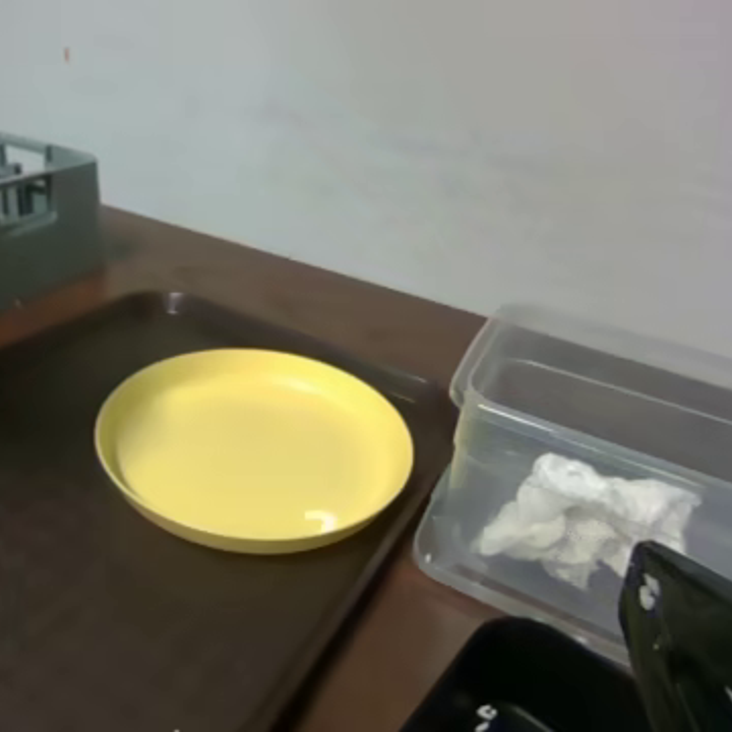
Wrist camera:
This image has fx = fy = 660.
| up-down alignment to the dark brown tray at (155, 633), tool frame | Down by 15 centimetres. |
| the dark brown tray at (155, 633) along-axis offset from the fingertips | 14 centimetres. |
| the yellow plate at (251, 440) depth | 41 centimetres. |
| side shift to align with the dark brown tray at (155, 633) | Left by 6 centimetres. |
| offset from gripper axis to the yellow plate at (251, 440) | Left by 2 centimetres, down by 14 centimetres. |
